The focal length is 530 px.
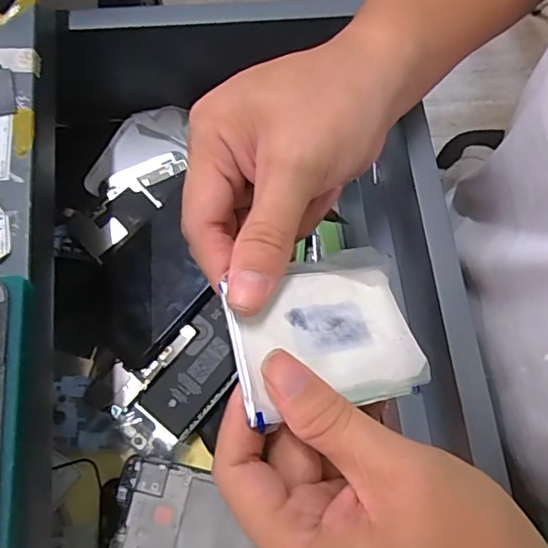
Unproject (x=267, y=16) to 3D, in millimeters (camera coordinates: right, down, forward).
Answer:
(-5, -178, 367)

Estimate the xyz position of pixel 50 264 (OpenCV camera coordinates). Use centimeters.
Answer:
(-16.7, -0.7, 39.8)

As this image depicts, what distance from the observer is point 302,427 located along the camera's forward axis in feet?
0.665

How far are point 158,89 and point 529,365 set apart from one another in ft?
1.169

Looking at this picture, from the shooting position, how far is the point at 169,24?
36.2 cm

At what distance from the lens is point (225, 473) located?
20.1 cm

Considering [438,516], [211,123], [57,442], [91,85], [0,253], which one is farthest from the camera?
[91,85]

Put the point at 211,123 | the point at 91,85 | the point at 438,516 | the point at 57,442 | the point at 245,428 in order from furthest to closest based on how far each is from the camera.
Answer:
the point at 91,85 > the point at 57,442 > the point at 211,123 > the point at 245,428 > the point at 438,516

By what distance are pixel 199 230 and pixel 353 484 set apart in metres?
0.121

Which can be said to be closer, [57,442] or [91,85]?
[57,442]

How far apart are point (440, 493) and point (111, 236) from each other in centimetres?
31.0

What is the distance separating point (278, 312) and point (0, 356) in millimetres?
118

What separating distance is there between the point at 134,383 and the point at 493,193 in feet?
0.871

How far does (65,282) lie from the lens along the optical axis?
394 mm

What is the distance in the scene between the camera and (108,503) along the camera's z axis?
345 millimetres

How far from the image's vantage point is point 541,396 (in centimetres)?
25.9

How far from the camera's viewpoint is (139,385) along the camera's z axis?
0.374 meters

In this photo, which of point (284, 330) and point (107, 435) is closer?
point (284, 330)

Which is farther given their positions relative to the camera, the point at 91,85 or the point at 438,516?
the point at 91,85

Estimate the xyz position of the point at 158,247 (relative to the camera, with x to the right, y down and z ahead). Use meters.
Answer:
(-0.087, -0.020, 0.401)

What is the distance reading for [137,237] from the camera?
407mm

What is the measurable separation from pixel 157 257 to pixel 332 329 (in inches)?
7.86

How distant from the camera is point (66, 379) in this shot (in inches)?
14.77
